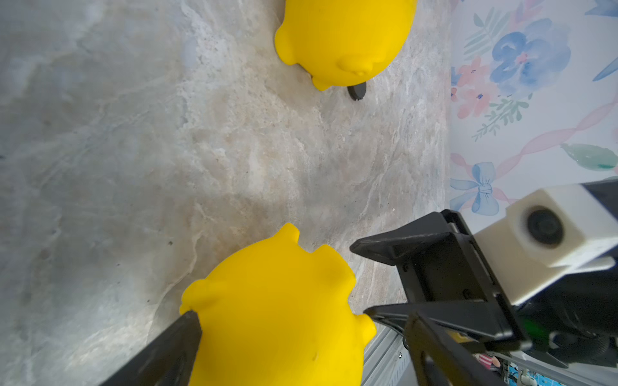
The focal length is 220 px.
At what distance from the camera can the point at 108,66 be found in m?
0.12

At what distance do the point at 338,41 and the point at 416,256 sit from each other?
18.0 centimetres

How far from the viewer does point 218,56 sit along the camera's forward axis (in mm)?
156

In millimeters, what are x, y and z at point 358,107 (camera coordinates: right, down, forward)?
(70, -109, 280)

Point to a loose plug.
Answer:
[357, 91]

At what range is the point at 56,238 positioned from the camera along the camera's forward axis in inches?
4.16

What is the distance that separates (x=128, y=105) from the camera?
123 mm

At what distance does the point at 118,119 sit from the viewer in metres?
0.12

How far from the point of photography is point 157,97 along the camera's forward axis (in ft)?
0.43

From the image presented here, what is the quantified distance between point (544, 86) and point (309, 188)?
2.129ft

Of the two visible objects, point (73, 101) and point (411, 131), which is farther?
point (411, 131)

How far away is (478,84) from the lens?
57.3cm

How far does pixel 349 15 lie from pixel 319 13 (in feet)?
0.07

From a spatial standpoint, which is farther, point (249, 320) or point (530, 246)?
point (530, 246)

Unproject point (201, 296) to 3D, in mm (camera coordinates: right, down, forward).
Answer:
(-48, 43, 101)

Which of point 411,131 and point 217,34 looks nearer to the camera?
point 217,34

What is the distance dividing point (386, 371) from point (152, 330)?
38.2 cm

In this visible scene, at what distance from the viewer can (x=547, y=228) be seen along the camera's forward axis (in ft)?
0.37
